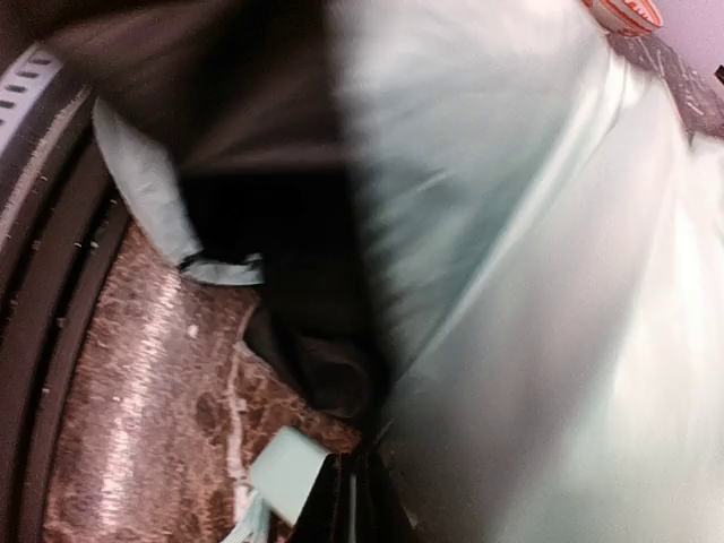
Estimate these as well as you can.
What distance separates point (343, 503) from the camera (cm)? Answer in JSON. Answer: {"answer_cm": 6.9}
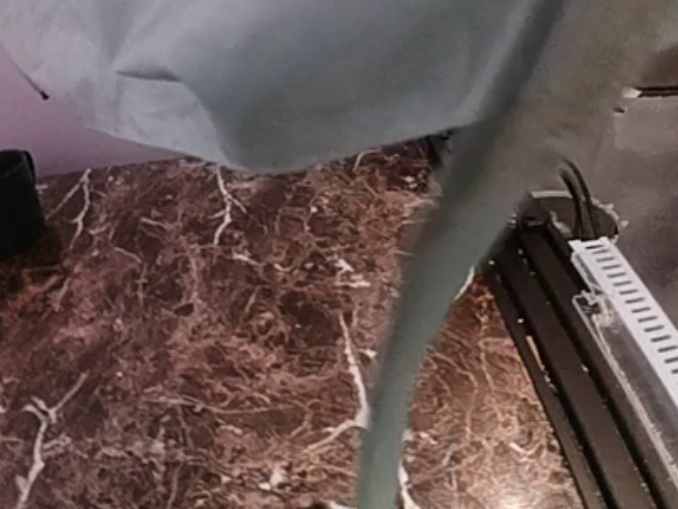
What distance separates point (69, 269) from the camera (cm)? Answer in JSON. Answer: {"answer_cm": 50.3}
